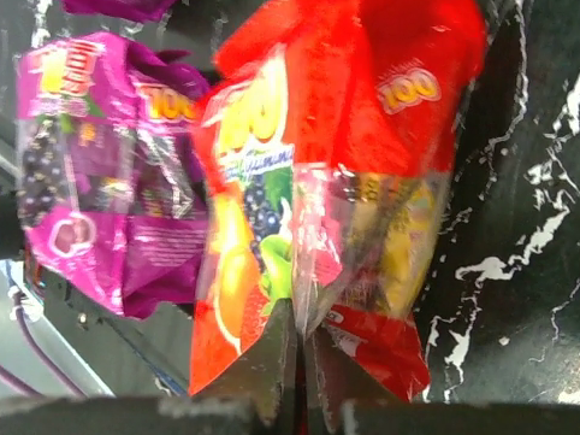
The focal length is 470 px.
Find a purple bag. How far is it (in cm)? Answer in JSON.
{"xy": [113, 216], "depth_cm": 26.0}
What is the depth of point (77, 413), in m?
0.034
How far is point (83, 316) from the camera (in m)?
0.409
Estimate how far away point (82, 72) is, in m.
0.251
